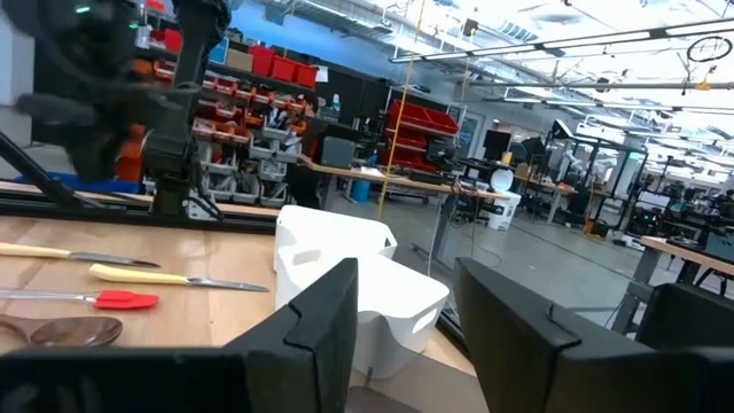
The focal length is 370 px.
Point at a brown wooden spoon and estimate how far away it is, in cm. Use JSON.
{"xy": [70, 332], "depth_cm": 33.3}
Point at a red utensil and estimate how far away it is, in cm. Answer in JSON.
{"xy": [110, 298], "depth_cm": 41.0}
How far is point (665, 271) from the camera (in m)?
2.405
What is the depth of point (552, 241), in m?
5.068
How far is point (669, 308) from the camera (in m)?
1.875
